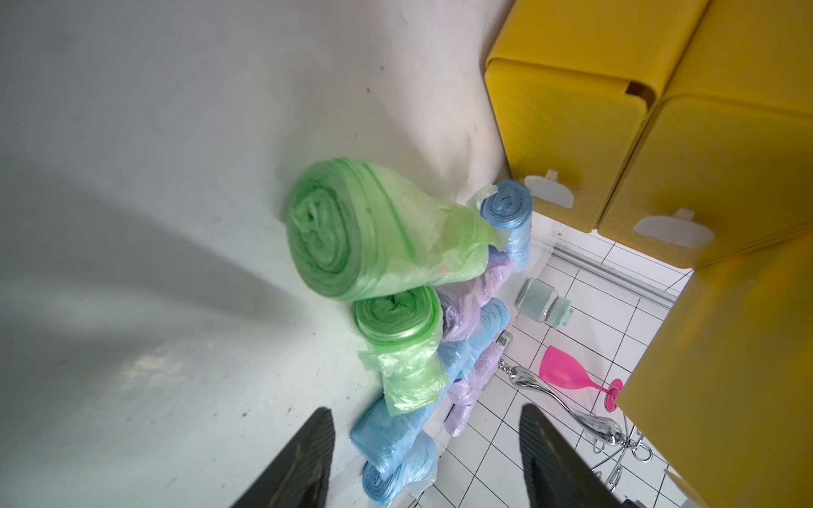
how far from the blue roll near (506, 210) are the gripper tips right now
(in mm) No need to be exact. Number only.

158

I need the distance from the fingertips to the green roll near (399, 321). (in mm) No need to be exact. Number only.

39

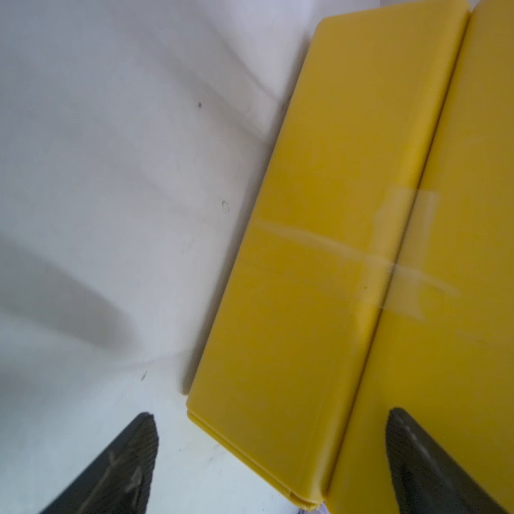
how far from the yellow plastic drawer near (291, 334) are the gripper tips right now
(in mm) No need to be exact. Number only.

35

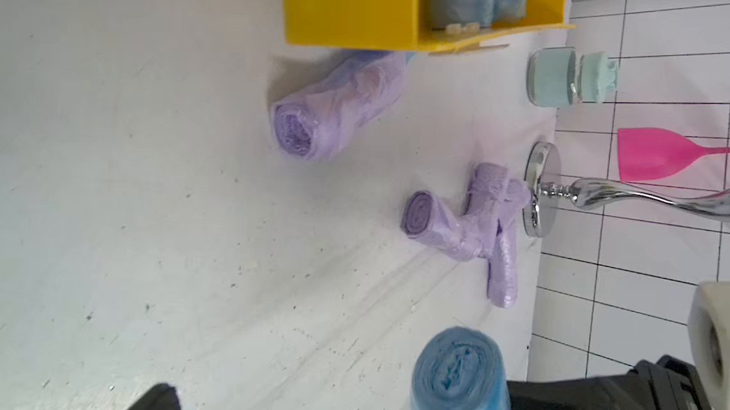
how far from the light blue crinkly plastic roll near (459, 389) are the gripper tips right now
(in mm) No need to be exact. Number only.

90

